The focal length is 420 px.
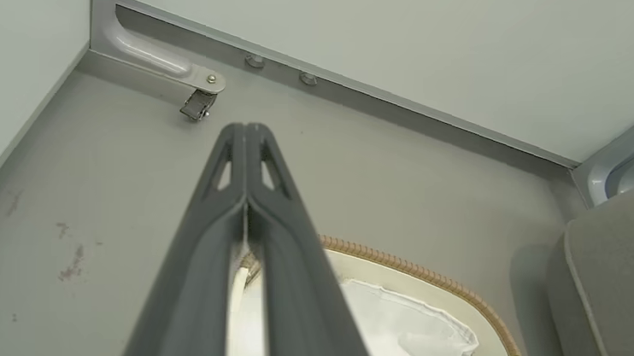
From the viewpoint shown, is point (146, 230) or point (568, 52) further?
point (568, 52)

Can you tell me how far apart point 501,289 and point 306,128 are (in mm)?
387

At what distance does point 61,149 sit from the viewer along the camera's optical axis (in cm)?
51.3

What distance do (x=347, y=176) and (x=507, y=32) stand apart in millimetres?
327

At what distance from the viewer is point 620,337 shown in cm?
55.9

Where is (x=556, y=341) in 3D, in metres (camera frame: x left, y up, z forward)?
(-0.346, -0.237, 0.715)

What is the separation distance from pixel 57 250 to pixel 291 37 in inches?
18.37

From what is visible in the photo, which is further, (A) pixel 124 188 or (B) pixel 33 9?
(A) pixel 124 188

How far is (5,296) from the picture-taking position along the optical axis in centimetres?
40.7

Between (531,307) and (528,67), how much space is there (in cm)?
37.3

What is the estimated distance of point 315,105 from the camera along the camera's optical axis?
781 millimetres

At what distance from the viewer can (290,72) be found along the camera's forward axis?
806mm

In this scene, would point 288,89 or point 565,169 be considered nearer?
point 288,89

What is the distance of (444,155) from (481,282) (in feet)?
0.799

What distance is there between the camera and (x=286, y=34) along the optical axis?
666 mm

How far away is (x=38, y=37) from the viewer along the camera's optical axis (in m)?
0.370

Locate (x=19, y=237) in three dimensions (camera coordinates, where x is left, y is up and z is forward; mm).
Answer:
(341, -74, 440)

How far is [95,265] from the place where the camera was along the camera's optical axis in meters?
0.466

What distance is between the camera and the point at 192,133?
62.3 cm

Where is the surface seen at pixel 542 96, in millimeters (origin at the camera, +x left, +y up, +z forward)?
(-375, 141, 763)

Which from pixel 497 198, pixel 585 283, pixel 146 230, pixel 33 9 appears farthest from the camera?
pixel 497 198

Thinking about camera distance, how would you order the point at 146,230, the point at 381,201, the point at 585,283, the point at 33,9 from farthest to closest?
the point at 381,201
the point at 585,283
the point at 146,230
the point at 33,9

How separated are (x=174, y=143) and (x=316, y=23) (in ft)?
0.966
